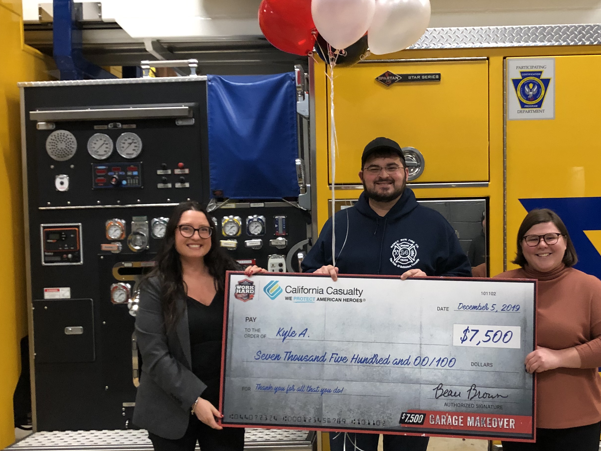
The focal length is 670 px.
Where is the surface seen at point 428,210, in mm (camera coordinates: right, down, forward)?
(615, -72, 3149)

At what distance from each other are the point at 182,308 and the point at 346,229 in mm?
850

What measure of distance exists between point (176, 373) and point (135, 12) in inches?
93.0

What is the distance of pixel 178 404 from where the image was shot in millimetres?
2942

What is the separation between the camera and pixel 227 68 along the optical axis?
4429mm

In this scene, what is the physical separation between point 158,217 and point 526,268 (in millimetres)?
2114

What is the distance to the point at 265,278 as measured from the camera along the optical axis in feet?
9.86

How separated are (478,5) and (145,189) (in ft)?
7.20

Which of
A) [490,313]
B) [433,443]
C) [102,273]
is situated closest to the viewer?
[490,313]

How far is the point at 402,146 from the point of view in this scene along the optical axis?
354cm

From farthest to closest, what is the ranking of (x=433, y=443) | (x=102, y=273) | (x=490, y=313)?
(x=102, y=273)
(x=433, y=443)
(x=490, y=313)

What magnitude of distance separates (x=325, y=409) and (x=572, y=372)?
109cm

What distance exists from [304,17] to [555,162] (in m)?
1.48

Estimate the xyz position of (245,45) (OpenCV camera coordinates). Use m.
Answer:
(-0.33, -1.10, 4.23)

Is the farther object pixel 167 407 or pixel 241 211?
pixel 241 211

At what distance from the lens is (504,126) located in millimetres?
3474

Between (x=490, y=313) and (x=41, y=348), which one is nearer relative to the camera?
(x=490, y=313)

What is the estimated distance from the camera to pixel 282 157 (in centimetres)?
370

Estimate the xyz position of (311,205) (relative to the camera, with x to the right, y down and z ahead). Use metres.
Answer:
(0.07, -0.11, 3.73)

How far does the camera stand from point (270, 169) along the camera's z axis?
371cm

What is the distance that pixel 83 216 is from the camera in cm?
398

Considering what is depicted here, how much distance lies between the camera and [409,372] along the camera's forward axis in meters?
2.88
